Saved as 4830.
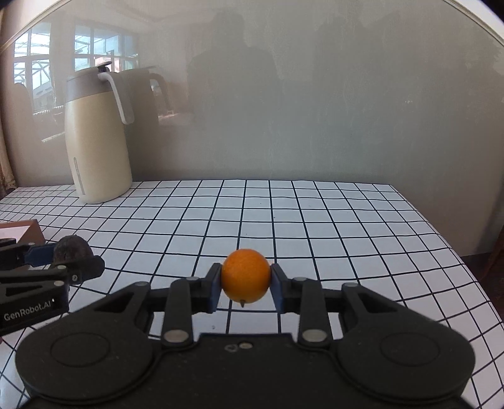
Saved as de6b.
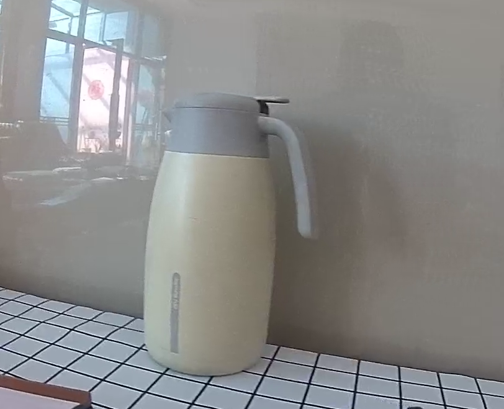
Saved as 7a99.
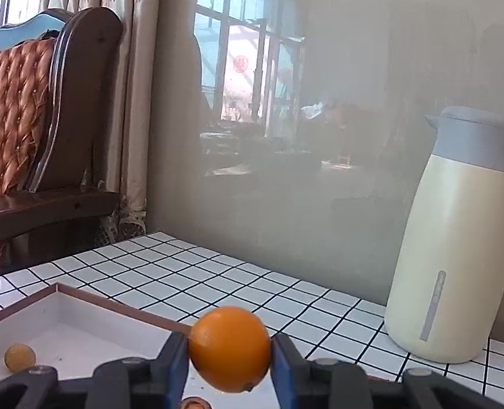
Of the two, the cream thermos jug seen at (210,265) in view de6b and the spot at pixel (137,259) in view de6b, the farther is the spot at pixel (137,259) in view de6b.
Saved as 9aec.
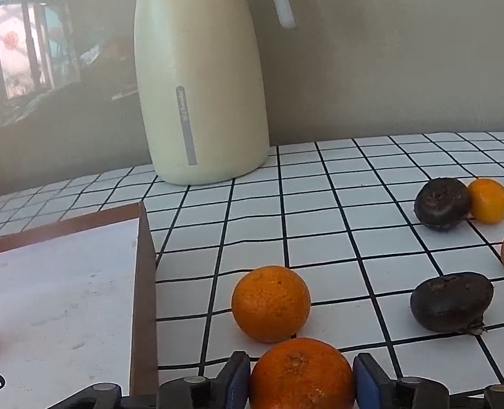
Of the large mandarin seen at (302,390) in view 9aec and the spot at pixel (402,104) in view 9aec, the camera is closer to the large mandarin seen at (302,390) in view 9aec.
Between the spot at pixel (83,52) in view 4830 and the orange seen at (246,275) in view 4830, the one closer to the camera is the orange seen at (246,275) in view 4830.
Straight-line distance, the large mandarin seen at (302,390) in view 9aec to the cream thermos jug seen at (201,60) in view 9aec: 330 millimetres.
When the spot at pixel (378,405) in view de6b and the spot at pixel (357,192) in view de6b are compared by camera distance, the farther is the spot at pixel (357,192) in view de6b.
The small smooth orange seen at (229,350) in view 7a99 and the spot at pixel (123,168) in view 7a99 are 696 millimetres apart.
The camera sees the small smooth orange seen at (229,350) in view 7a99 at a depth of 130 millimetres.
